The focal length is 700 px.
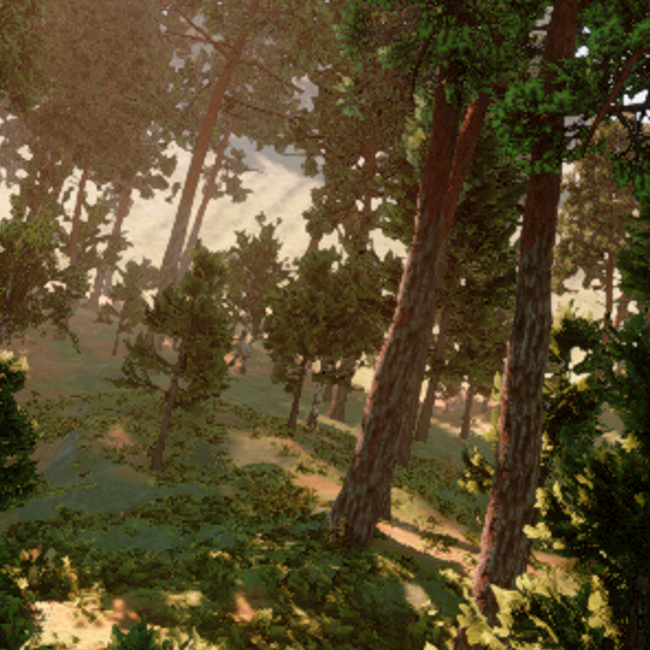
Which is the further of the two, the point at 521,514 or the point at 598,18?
the point at 521,514

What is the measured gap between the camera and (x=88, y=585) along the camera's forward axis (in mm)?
13107

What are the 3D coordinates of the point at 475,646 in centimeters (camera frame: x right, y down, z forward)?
(242, 534, 1311)

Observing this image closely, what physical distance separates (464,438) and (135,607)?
3829 centimetres

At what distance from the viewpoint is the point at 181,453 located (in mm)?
29152

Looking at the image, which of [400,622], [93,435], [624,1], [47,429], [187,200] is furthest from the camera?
[187,200]

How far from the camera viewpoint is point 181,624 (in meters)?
12.2

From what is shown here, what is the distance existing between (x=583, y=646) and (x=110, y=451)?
72.5ft

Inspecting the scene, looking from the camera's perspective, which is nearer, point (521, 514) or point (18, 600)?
point (18, 600)

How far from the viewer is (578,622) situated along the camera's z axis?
26.2 ft

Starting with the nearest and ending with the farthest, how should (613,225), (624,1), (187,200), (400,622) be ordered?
(624,1), (400,622), (187,200), (613,225)

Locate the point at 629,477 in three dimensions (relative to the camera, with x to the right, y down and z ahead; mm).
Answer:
(3033, 1489, 7889)

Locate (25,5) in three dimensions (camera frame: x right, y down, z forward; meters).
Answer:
(-14.74, -15.68, 31.30)

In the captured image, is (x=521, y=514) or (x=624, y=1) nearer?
(x=624, y=1)

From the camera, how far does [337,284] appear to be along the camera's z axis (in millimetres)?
39282

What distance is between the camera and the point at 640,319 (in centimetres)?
862

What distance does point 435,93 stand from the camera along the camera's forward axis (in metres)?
15.8

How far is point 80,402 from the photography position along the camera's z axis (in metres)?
35.7

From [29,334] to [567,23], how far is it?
1629 inches

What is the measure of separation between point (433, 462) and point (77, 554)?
86.3 feet

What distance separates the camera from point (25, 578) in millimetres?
13165

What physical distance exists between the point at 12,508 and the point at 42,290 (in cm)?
1949

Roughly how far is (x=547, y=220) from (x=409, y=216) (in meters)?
17.6
